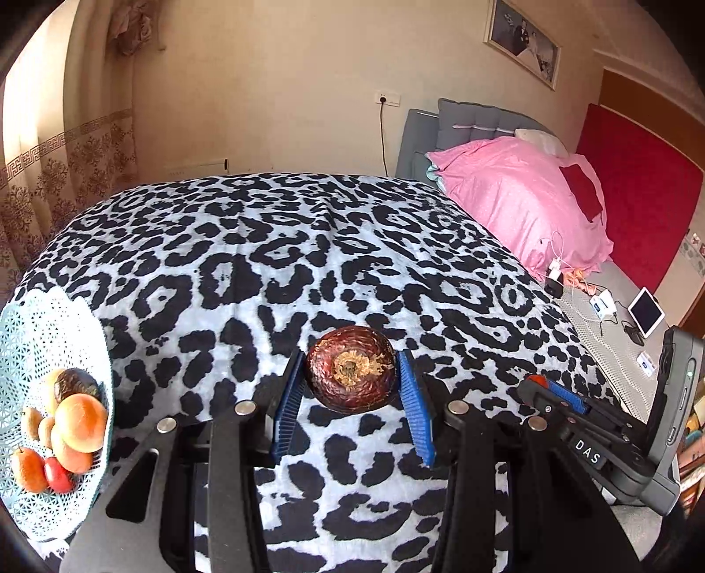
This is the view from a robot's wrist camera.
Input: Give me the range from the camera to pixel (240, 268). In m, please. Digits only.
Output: 0.267
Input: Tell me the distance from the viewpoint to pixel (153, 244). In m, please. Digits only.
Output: 0.272
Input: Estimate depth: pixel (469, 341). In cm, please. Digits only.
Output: 25.4
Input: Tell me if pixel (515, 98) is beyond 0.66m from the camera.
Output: Yes
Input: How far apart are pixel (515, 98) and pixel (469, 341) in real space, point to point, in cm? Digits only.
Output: 245.5
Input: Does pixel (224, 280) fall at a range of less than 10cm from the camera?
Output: No
